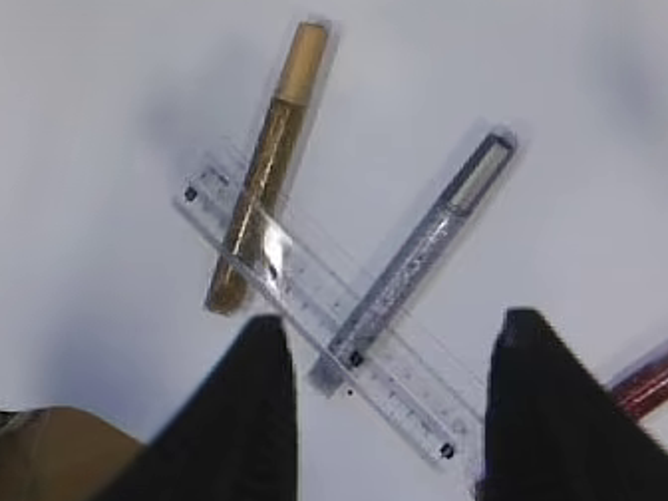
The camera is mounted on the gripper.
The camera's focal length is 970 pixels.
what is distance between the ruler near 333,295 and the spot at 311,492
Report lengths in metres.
about 0.086 metres
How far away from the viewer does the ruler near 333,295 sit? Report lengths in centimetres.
about 41.3 centimetres
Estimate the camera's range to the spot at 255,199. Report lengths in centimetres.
about 41.3 centimetres
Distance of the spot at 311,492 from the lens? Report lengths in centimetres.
about 43.3 centimetres
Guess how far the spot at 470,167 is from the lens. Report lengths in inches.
about 14.6 inches
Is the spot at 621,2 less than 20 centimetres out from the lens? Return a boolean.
false
